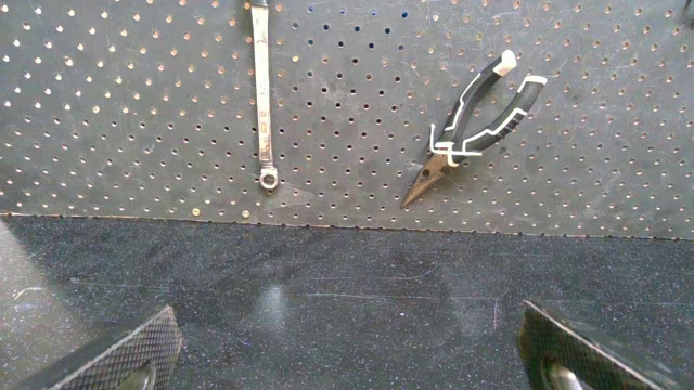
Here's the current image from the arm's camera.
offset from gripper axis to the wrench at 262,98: 8.4 centimeters left, then 1.2 centimeters up
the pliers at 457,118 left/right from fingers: 9.1 centimeters right
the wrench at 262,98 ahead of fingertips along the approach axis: 24.4 centimeters
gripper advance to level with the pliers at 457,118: 25.4 centimeters
